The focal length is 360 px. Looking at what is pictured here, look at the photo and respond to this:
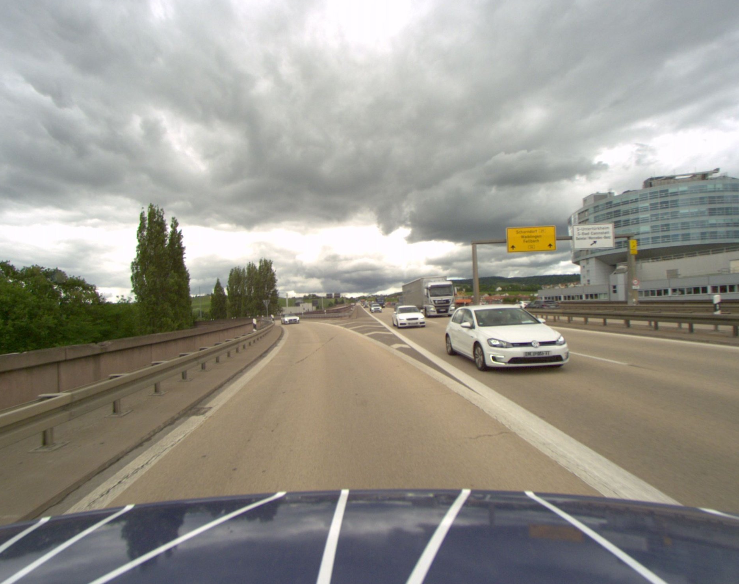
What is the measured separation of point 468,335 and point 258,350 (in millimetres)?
9219

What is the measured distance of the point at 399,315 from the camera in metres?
24.4

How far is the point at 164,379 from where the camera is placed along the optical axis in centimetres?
617

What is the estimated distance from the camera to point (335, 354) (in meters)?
13.1

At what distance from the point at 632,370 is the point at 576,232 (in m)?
31.9

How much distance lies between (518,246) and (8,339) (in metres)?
45.4

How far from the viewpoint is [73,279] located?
39932 millimetres

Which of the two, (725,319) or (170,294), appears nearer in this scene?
(725,319)

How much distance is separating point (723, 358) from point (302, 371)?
10.1 m

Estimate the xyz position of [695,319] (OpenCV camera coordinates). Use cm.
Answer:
(989, 87, 1162)

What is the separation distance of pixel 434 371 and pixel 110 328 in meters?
40.8

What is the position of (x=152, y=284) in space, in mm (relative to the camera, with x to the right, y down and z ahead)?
(-23526, -806, 37310)

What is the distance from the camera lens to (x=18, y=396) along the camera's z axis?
4.53 metres

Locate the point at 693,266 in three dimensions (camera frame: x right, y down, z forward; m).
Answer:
(62.76, -4.71, 74.63)

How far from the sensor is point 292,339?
20.4 meters

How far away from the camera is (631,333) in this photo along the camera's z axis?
13.7 metres

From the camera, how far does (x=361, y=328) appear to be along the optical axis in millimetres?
25539

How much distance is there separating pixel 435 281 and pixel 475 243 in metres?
5.22

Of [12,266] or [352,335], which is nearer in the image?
[352,335]

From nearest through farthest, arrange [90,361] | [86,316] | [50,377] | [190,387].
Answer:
1. [50,377]
2. [90,361]
3. [190,387]
4. [86,316]

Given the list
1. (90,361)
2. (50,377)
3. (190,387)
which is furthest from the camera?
(190,387)

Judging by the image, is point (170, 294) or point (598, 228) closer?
point (598, 228)

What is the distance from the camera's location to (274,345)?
55.9 feet
